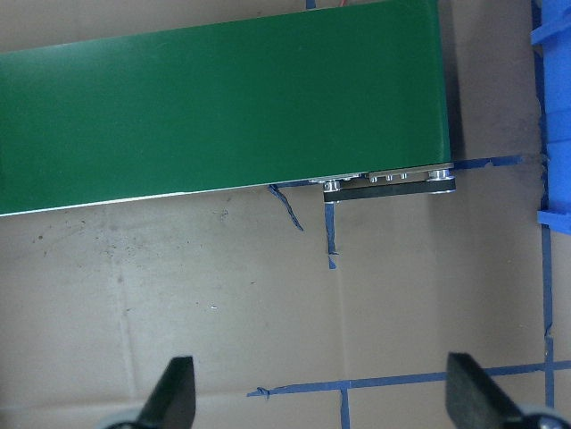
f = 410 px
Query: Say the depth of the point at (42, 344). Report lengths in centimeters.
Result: Approximately 48.5 cm.
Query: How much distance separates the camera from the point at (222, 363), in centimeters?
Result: It's roughly 48.3 cm from the lens.
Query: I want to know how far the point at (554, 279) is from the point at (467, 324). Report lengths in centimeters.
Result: Close to 11.0 cm.
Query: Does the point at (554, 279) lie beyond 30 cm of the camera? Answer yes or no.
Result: yes
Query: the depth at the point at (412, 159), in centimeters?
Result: The camera is 38.2 cm from the point at (412, 159).
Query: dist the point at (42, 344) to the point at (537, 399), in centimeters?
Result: That's roughly 58.1 cm.
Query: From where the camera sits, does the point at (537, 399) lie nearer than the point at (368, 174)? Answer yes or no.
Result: no
